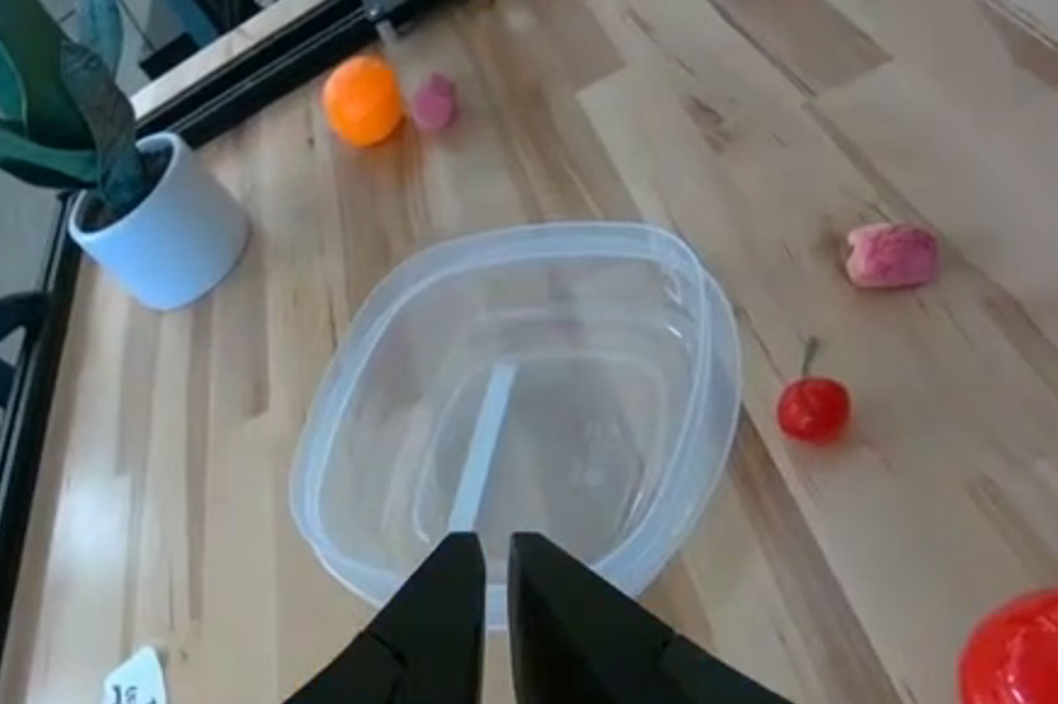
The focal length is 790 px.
With sorted(objs, key=lambda o: -o.x), would the orange ball located at (x=362, y=100) appear after or before a detection at the image's centre column?
=> after
If the robot visits the red fruit located at (x=814, y=401) first and then the orange ball located at (x=362, y=100), which way does it travel between them, left or right?
=> left
Was the camera aimed too far right to have the red fruit located at (x=814, y=401) centred?
=> no
A slot cut to match the width of the red fruit located at (x=814, y=401) is used for the orange ball located at (x=362, y=100). Is the slot too narrow or too wide for it?
=> too narrow
Pulling a blind down over this picture from the top, which disappears first: the orange ball located at (x=362, y=100) or the red fruit located at (x=814, y=401)?
=> the orange ball
